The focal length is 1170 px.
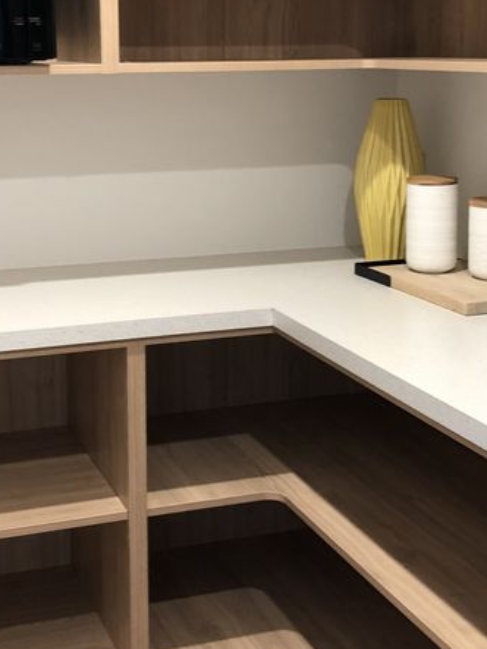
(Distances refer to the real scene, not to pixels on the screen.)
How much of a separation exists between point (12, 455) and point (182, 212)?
720 mm

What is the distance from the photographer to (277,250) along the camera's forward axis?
2.99 m

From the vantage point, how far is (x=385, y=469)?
2.57m

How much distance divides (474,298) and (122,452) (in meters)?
0.77

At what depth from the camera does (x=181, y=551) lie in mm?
2972

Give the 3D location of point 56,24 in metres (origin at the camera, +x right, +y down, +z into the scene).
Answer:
(-0.42, -0.68, 2.59)

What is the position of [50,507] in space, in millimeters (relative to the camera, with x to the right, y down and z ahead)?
(-394, 371, 2407)

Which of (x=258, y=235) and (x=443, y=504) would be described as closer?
(x=443, y=504)

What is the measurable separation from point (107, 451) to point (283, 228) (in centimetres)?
82

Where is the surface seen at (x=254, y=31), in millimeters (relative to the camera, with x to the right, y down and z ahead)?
(27, -714, 2802)

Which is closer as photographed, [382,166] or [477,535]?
[477,535]

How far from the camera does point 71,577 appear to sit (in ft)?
9.32

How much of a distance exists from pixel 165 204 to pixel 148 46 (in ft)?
1.28

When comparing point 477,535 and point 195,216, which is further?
point 195,216

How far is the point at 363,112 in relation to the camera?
9.88 feet

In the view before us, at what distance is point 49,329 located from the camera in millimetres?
2219

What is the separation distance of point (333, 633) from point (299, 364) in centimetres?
70

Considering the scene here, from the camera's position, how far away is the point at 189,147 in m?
2.86

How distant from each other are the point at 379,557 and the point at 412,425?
0.70 meters

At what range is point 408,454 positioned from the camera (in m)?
2.65

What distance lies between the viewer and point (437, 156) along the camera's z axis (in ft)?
9.56
